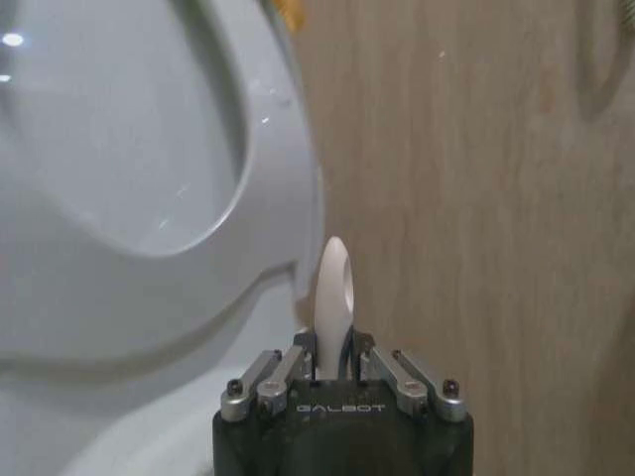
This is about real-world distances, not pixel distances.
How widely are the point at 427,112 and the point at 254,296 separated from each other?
41.8 cm

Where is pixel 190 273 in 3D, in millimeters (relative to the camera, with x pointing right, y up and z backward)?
(-116, -24, -283)

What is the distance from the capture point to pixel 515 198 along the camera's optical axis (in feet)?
1.659

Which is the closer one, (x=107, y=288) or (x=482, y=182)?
(x=107, y=288)

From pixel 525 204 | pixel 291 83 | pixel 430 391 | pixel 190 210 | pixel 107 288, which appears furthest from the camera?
pixel 525 204

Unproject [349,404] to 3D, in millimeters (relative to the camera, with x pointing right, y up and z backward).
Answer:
(11, -48, -122)

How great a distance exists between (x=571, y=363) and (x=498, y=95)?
332 mm

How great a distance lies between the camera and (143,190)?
0.301 metres

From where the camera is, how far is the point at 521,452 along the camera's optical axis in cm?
53.0

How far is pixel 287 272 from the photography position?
39.1 centimetres

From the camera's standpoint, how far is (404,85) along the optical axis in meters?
0.610

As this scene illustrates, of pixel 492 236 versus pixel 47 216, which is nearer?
pixel 47 216

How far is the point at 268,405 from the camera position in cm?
11.7

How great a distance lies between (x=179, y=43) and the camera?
354 mm

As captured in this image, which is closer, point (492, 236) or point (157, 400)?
point (157, 400)

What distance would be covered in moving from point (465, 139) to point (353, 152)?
234 mm

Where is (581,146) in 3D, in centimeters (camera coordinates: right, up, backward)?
(37.3, 9.7, -44.7)

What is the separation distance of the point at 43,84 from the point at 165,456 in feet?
0.820

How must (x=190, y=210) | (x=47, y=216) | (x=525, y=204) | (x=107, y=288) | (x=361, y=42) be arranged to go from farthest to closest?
(x=361, y=42) > (x=525, y=204) > (x=190, y=210) > (x=107, y=288) > (x=47, y=216)

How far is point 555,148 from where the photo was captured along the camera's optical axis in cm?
46.7

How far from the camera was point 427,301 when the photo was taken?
616 mm

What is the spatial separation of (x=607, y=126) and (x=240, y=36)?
489mm

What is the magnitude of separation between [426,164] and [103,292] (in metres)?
0.527
